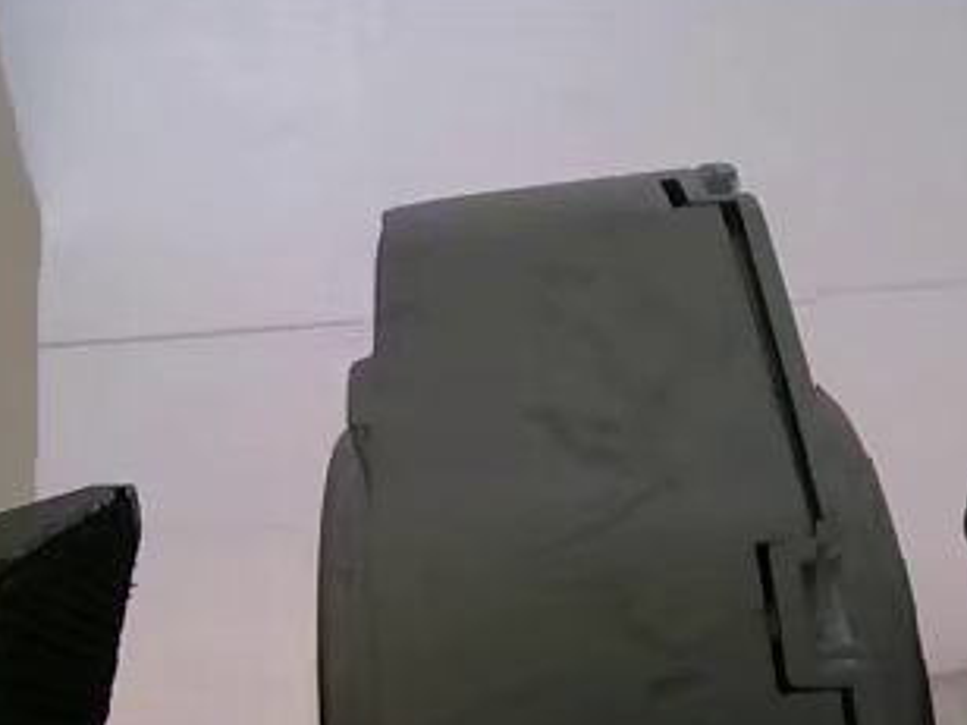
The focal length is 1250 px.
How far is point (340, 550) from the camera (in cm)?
9.5
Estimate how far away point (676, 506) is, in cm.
9.2
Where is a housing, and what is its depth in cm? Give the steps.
Pixel: (572, 695)
Endpoints: (321, 662), (921, 662)
Size in the image = 921 - 321 = 600 px
True size: about 4.3 cm
Distance from the camera = focal length * true size / size in the image = 1250 * 4.3 / 600 = 9.0 cm
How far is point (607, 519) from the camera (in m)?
0.091
